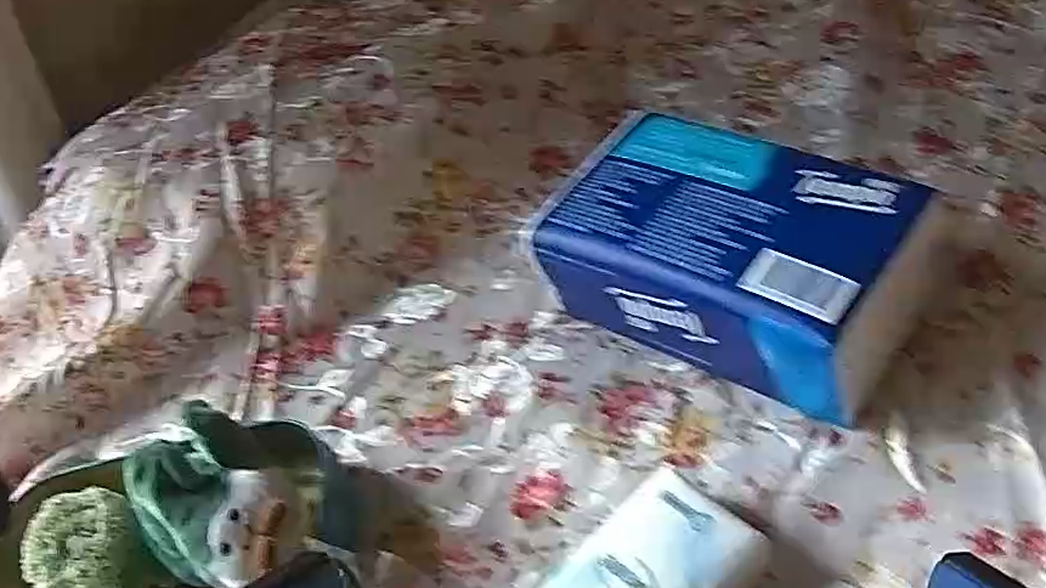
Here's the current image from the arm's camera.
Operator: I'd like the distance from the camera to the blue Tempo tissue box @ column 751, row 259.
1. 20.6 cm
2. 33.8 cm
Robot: 2
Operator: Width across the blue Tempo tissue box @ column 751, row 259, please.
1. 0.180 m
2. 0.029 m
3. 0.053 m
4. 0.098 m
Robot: 4
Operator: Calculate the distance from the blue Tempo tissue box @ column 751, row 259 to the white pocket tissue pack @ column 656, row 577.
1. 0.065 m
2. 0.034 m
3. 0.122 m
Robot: 3
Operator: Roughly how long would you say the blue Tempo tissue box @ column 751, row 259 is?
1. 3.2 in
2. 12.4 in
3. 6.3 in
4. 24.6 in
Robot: 3
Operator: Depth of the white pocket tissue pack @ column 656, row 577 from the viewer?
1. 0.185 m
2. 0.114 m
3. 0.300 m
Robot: 3
